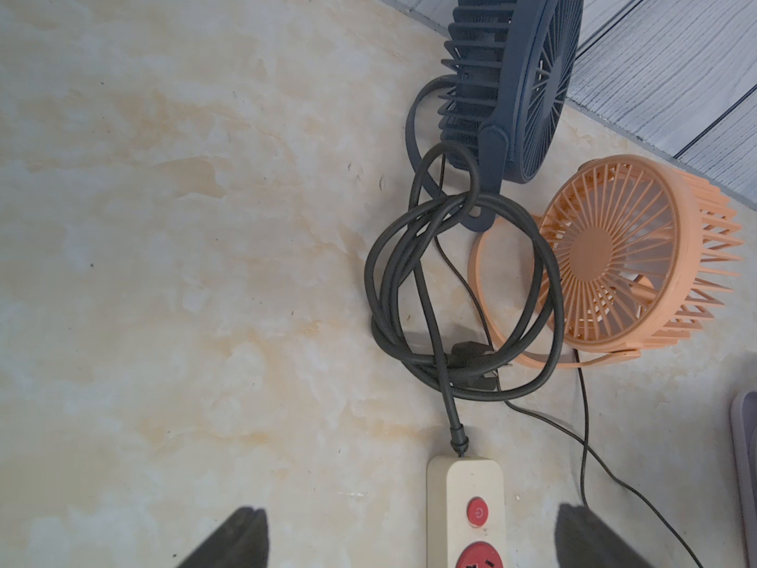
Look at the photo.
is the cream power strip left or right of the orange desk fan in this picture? left
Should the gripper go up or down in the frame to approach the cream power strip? down
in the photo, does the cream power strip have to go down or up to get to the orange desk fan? up
